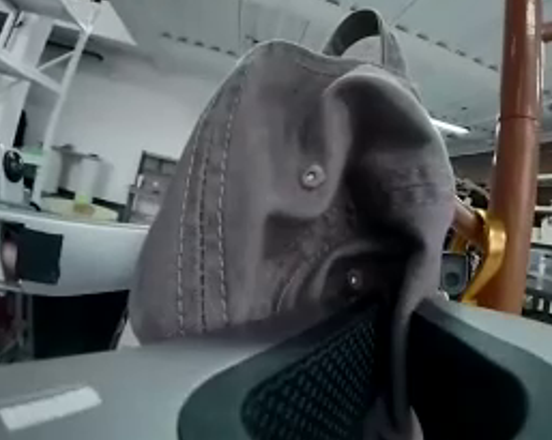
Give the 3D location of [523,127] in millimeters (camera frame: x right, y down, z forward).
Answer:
(162, -57, 167)

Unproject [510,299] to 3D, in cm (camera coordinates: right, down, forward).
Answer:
(14.2, 5.9, 17.3)

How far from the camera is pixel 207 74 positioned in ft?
16.75

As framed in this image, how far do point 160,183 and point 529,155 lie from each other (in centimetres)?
595.4

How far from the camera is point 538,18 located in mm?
157

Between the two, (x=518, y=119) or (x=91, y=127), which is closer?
(x=518, y=119)

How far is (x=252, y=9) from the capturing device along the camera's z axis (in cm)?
302.7

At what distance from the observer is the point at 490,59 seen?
252.2 cm

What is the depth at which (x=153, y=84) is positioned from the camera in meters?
5.24

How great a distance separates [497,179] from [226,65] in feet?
16.52

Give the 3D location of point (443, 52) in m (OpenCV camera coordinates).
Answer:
(1.619, -1.676, 2.653)

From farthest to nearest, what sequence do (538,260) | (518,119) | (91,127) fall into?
1. (91,127)
2. (538,260)
3. (518,119)

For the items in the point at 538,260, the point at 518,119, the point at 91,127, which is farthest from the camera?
the point at 91,127

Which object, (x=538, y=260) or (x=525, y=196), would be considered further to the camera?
(x=538, y=260)

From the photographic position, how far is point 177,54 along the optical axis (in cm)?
458.4

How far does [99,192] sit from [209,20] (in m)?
3.42

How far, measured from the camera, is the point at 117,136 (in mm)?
5381

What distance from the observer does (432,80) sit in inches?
128.97

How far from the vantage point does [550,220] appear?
297.1 cm

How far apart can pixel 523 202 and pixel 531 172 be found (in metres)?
0.02

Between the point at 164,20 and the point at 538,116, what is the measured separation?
473.5 centimetres

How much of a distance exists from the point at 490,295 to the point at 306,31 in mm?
3679
